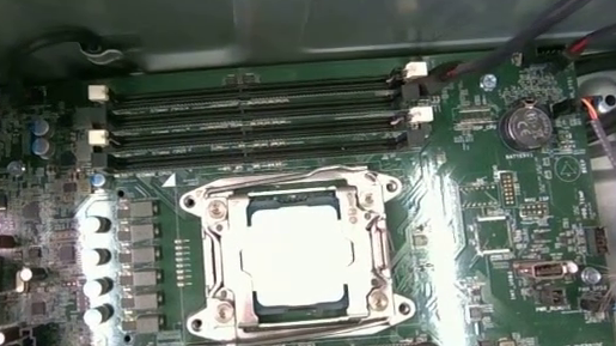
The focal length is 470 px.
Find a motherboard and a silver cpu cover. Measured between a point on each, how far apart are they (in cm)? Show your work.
Motherboard: at (349, 218), depth ≈ 21.4 cm
Silver cpu cover: at (298, 260), depth ≈ 21.0 cm
Gap in the image plane ≈ 3.0 cm
Depth gap = 21.4 − 21.0 = 0.4 cm
Distance = √(gap in the image plane² + depth gap²) = √(3.0² + 0.4²) = 3.0 cm
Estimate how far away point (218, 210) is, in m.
0.22
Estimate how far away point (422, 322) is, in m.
0.21
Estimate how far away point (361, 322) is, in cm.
21.2
